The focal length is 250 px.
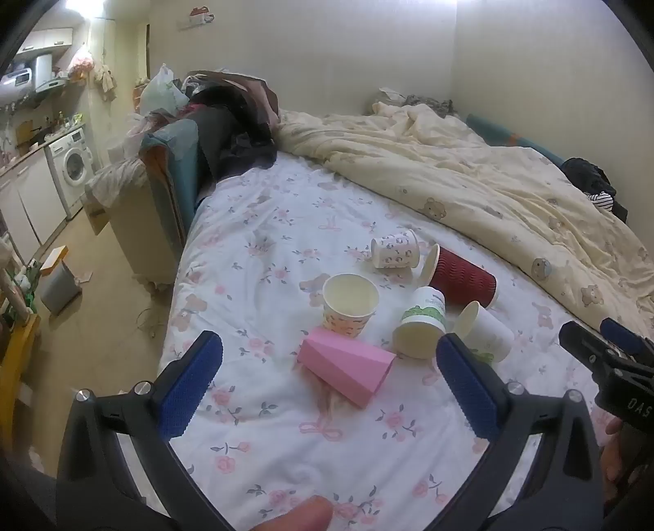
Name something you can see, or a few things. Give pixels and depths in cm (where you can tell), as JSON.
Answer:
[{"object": "plain white cup", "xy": [486, 331], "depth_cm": 26.6}, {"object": "small patterned cup", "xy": [394, 253], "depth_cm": 40.0}, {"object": "pink faceted cup", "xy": [348, 369], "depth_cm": 23.2}, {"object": "floral bed sheet", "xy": [278, 228], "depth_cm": 48.4}, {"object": "bin", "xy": [57, 281]}, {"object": "cream patterned cup", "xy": [350, 304], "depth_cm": 28.5}]

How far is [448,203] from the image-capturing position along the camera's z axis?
509 millimetres

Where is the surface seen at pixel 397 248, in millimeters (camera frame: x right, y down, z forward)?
(113, -22, 399)

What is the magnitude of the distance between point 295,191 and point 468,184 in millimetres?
459

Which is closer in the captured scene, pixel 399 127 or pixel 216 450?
pixel 216 450

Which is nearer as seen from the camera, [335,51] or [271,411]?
[271,411]

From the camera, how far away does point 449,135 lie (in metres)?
0.948

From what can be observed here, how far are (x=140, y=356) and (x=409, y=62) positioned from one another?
213.3cm

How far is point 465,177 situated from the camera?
61.9 cm

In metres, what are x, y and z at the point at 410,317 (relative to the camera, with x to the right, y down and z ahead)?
(0.097, 0.066, 0.282)

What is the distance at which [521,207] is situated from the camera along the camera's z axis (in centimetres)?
54.2

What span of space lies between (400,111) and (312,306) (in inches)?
49.44

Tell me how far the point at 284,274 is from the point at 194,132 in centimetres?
40.2

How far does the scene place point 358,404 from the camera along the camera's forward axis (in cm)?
23.2

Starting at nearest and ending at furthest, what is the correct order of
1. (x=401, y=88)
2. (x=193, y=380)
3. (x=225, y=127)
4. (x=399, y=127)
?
(x=193, y=380) → (x=225, y=127) → (x=399, y=127) → (x=401, y=88)

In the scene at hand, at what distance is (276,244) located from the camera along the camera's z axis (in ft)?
1.478

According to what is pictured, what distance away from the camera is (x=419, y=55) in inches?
46.49

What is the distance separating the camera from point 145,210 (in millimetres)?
586
